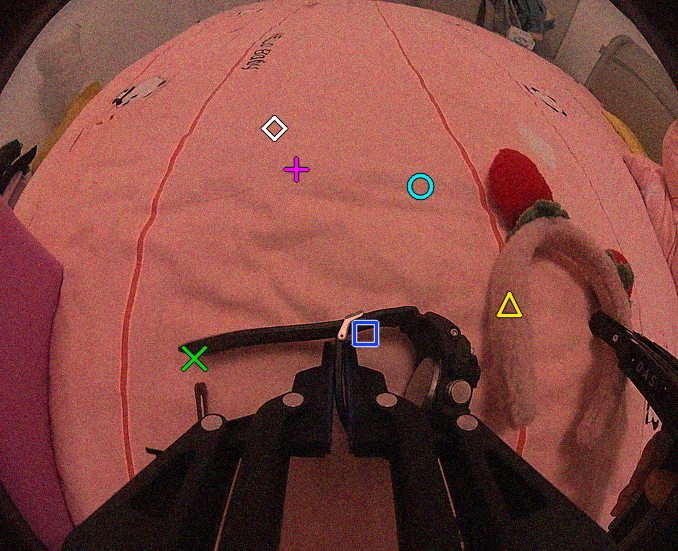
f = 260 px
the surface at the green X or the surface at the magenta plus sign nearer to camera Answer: surface at the green X
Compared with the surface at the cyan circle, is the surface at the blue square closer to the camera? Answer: Yes
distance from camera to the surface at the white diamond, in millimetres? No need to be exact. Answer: 184
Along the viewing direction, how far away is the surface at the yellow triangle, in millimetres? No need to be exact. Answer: 121
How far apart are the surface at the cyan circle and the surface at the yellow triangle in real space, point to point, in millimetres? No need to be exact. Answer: 101
